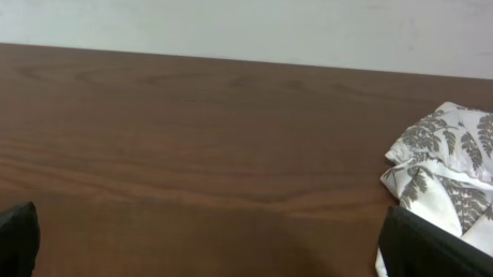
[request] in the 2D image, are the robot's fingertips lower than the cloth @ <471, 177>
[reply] yes
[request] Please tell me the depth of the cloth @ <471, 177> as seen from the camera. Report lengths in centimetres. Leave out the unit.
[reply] 34.2
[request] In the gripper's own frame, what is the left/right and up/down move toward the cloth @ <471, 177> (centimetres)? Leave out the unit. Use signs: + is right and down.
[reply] (25.9, 13.7)
